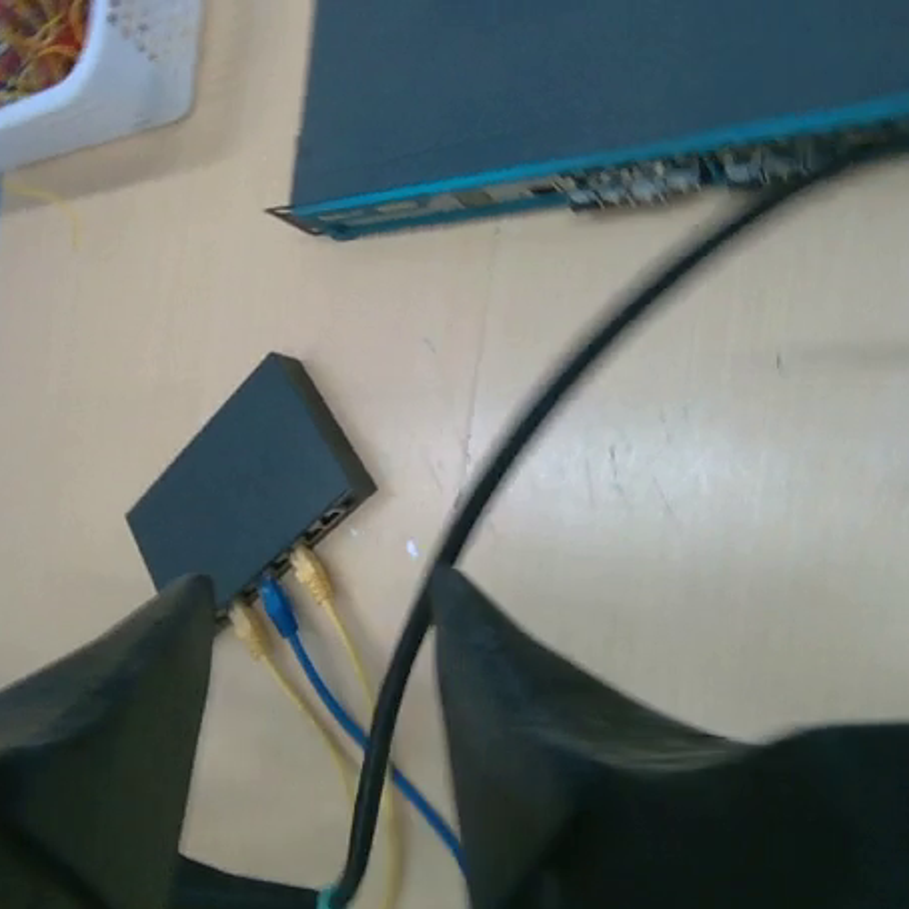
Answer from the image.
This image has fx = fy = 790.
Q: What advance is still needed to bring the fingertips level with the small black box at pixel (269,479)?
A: Approx. 20.8 cm.
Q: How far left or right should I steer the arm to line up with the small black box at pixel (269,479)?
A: Left: 3.9 cm.
